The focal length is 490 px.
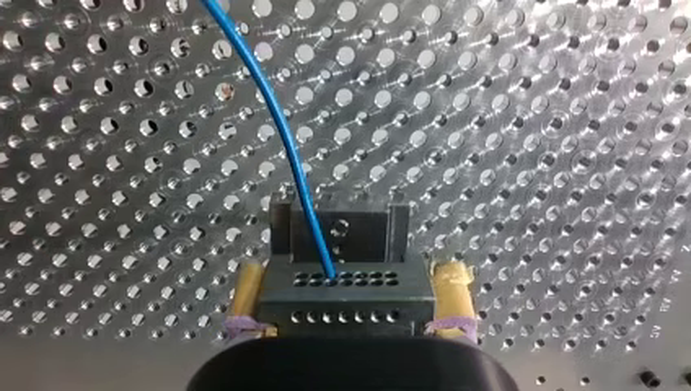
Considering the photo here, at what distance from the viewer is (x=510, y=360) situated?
12.67 inches

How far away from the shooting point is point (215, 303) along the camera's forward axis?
299 millimetres

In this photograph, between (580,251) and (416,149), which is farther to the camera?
(580,251)

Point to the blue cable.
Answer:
[279,121]

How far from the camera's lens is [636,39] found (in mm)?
243

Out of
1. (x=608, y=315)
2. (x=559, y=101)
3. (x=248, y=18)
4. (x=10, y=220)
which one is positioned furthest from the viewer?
(x=608, y=315)

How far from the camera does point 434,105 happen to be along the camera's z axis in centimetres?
25.5

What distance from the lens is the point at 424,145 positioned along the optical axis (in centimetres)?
26.3

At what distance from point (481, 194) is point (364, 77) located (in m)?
0.093

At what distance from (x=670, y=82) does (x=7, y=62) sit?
331mm

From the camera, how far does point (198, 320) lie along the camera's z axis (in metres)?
0.304

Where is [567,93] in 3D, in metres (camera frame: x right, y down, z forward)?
(0.113, -0.059, 0.253)

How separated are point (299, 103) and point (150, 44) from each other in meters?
0.076

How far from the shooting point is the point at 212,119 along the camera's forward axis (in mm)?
254

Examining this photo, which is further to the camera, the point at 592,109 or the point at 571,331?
the point at 571,331

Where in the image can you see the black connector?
(343, 303)

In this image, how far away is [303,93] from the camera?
251mm

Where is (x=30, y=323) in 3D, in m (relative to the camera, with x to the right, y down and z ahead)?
(-0.196, 0.070, 0.303)

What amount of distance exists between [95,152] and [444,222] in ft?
0.635
